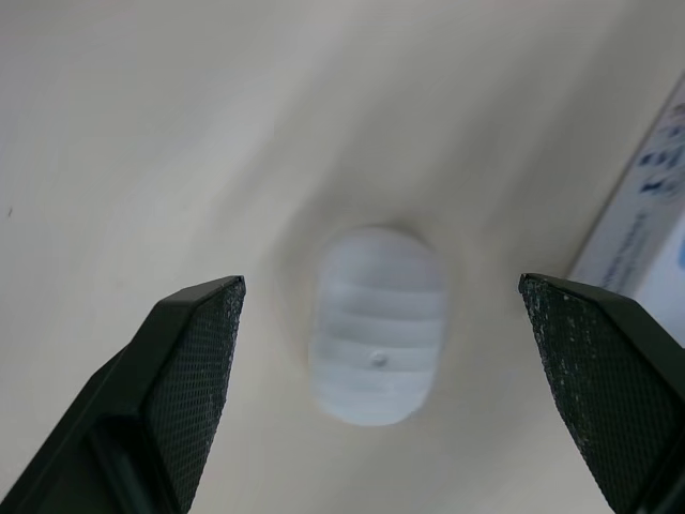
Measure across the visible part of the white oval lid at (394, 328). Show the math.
Real span ≈ 4.1 cm
Endpoints: (313, 318), (443, 335)
Span in the image = √((443 − 313)² + (335 − 318)²) = 131 px
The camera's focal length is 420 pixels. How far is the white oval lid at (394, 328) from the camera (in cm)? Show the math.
Distance = focal length × real span / span in the image = 420 × 4.1 / 131 = 13.1 cm
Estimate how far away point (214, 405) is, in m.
0.081
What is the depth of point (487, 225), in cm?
13.6
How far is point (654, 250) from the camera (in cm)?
11.2
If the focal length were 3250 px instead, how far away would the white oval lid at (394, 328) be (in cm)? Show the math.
Distance = focal length × real span / span in the image = 3250 × 4.1 / 131 = 101.7 cm
